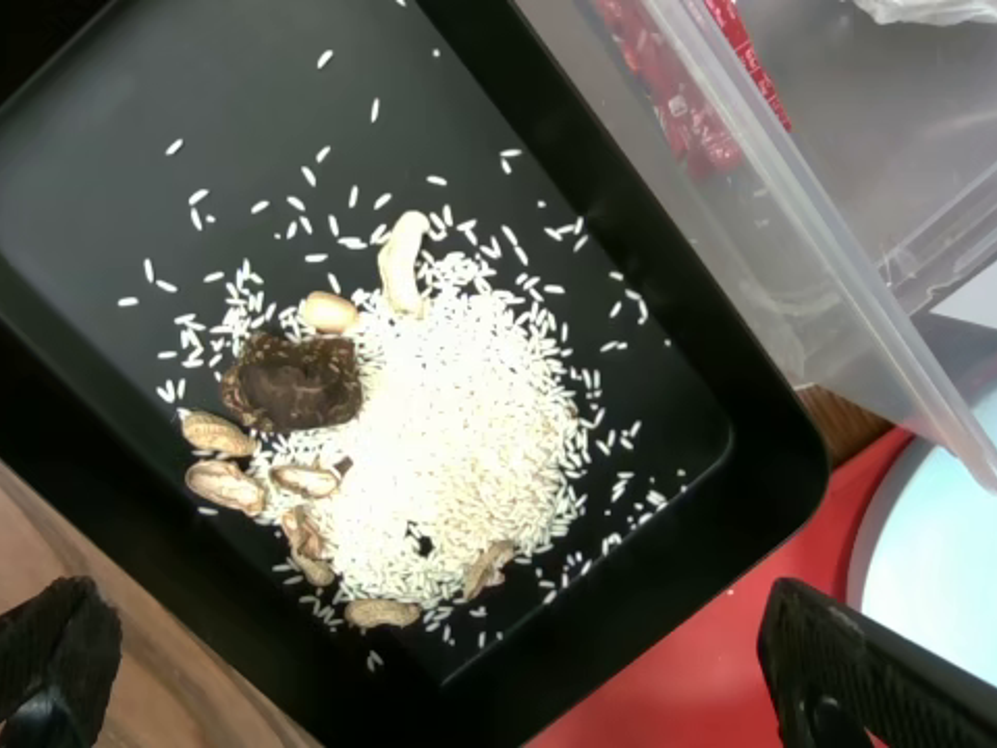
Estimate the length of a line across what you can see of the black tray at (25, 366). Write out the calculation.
Physical size ≈ 18.9 cm
Opposite edges: (102, 546), (544, 54)
Apparent size = √((544 − 102)² + (546 − 54)²) = 661 px
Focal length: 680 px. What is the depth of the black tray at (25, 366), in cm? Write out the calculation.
Depth = focal length × physical size / apparent size = 680 × 18.9 / 661 = 19.4 cm
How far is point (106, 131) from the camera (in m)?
0.205
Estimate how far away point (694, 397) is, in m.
0.243
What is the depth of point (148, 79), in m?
0.203
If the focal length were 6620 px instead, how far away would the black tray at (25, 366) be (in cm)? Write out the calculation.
Depth = focal length × physical size / apparent size = 6620 × 18.9 / 661 = 189.3 cm
